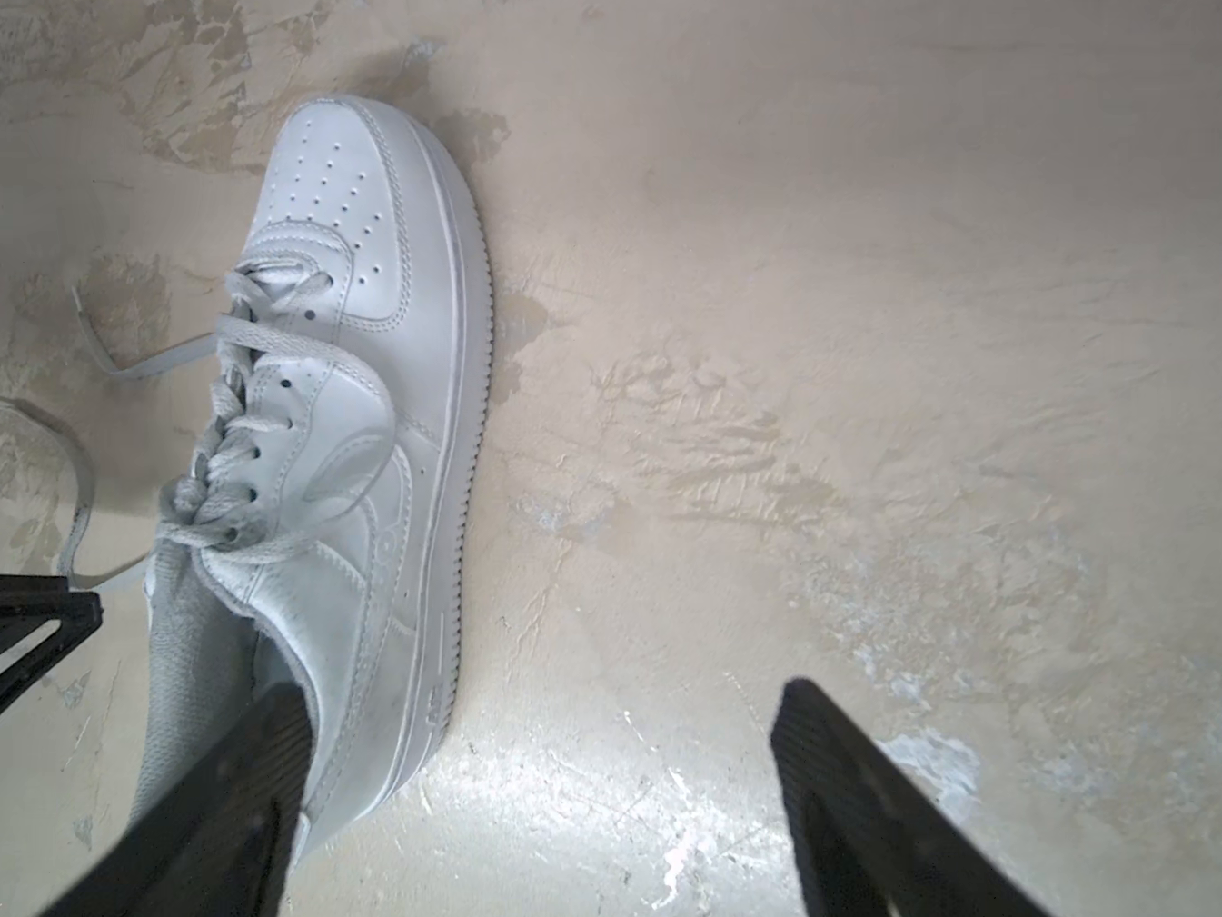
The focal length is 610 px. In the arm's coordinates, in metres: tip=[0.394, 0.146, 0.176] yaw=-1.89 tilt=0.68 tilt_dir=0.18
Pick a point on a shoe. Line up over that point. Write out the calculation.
Shoe: pixel (311, 528)
Going straight down, the gripper lands at: (678, 557)
Gap right in the image ~ -0.101 m
Gap up in the image ~ 0.016 m
Image right, in the arm's axes = (cos(yaw), sin(yaw)) = (cos(-1.89), sin(-1.89)) = (-0.314, -0.949)
Image up, in the arm's axes = (-sin(yaw), cos(yaw)) = (0.949, -0.314)
Move = gap right * image right + gap up * image up = -0.101 * (-0.314, -0.949) + 0.016 * (0.949, -0.314) = (0.047, 0.091) m
New position = tip + move = (0.394, 0.146) + (0.047, 0.091) = (0.441, 0.237) m
Length of the move = sqrt(0.047**2 + 0.091**2) = 0.102 m
Lined up to begin with (within 0.02 m)? 0.102 >= 0.02, so no
